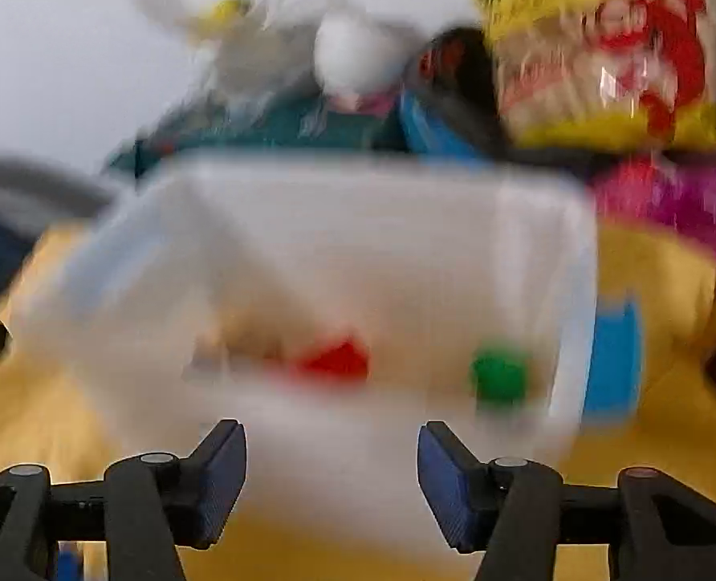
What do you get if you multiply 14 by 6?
Multiplying 14 by 6 gives 84.
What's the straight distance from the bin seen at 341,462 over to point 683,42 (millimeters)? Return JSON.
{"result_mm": 396}
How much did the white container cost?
The photo can't tell me that.
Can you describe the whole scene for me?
A translucent white bin with a blue piece on its side sits on a yellow surface, with a few small items inside, including a red one and a green one. Behind it is a jumble of things, including a shiny yellow and red bag, against a pale wall. Two dark gripper jaws reach in from the bottom, and much of the picture is blurry.
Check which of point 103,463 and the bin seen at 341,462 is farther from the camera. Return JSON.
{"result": "point 103,463"}
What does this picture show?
A robot gripper's two dark jaws are in front of a white plastic bin holding a few small colourful objects, with a pile of assorted things behind it.
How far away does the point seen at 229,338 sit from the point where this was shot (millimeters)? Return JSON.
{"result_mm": 440}
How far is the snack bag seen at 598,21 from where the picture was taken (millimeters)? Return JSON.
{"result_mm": 429}
